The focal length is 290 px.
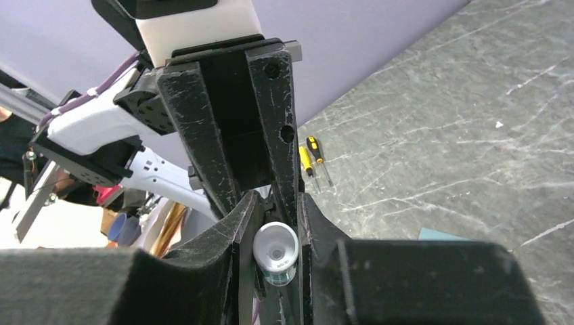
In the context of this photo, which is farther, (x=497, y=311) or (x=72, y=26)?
(x=72, y=26)

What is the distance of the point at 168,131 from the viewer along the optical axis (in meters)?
0.295

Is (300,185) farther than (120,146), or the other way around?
(120,146)

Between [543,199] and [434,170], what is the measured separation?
0.513 ft

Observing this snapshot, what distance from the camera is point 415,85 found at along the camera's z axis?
64.9 centimetres

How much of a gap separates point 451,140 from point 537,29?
0.888 ft

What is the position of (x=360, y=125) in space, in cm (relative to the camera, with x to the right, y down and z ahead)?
(15.9, -8.3, 68.5)

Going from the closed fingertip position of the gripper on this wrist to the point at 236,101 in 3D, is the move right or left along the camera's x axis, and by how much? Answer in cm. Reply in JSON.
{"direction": "left", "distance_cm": 2.5}

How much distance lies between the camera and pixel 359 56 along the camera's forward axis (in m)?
0.738

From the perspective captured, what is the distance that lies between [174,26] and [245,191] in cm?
10.7

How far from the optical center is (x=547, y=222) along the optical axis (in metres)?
0.391

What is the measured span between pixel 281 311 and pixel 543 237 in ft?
1.414

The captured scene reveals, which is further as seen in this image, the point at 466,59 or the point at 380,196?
the point at 466,59

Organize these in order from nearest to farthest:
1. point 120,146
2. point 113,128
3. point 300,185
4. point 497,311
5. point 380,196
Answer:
1. point 497,311
2. point 300,185
3. point 113,128
4. point 120,146
5. point 380,196

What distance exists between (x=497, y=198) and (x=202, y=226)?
0.699 meters

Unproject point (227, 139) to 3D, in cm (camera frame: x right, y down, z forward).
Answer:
(-3.9, -1.3, 17.5)

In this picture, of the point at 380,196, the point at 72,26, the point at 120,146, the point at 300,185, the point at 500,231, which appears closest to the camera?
the point at 300,185

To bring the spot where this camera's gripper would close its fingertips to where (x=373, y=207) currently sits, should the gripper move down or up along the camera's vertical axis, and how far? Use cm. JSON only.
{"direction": "down", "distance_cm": 6.9}

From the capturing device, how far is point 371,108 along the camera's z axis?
2.269 feet

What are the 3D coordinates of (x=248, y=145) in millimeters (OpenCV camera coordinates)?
(-27, -10, 181)

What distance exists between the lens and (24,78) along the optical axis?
0.649 metres

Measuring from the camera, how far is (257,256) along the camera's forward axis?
0.119 m

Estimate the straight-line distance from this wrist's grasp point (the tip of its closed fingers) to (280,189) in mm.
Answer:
8

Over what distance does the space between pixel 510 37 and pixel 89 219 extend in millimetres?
2618

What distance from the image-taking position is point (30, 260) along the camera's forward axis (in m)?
0.033

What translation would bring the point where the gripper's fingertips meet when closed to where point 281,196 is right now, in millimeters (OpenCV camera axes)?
(0, 0, 8)

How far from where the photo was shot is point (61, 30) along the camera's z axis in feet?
1.964
